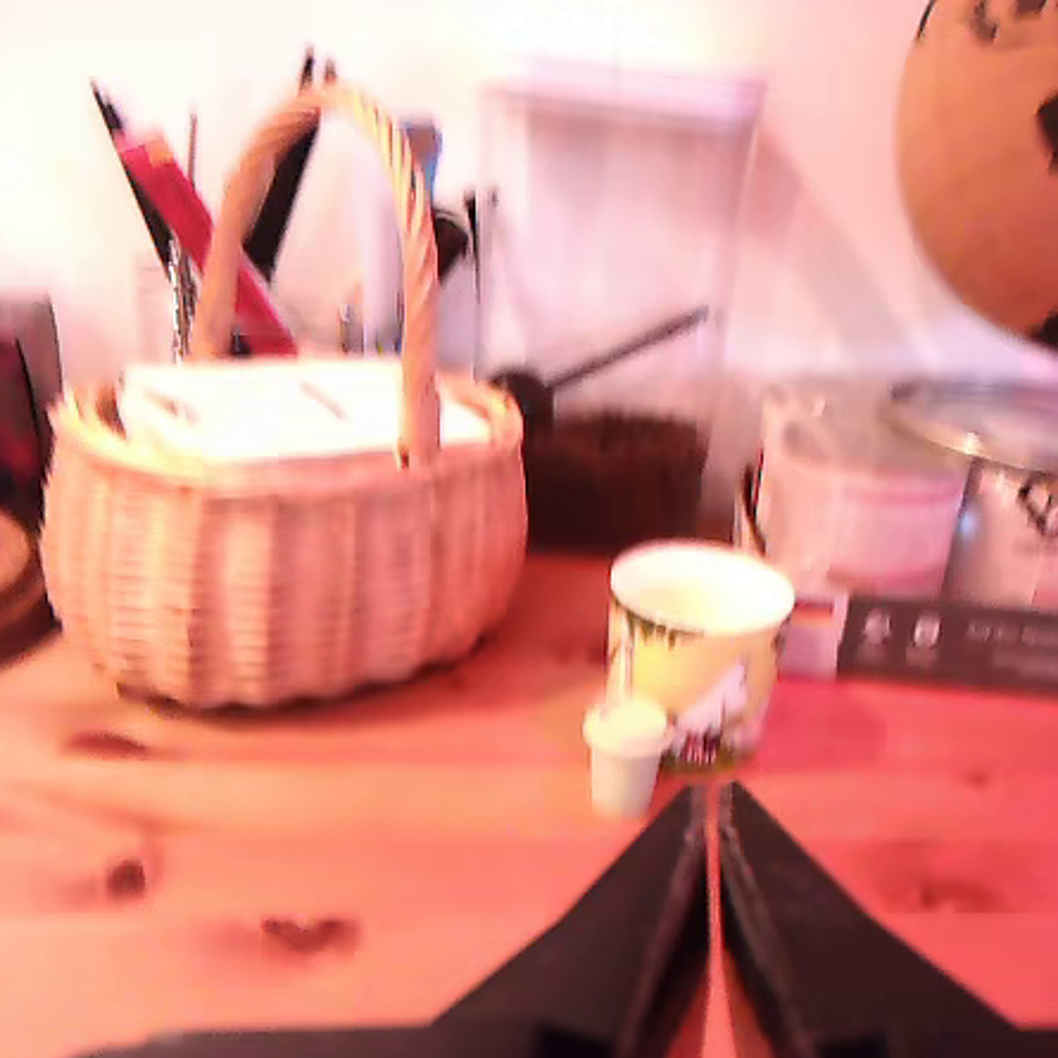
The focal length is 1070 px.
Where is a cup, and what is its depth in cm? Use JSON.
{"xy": [709, 628], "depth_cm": 44.1}
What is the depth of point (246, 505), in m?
0.429
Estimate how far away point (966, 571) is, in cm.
56.6
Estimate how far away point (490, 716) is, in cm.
50.4
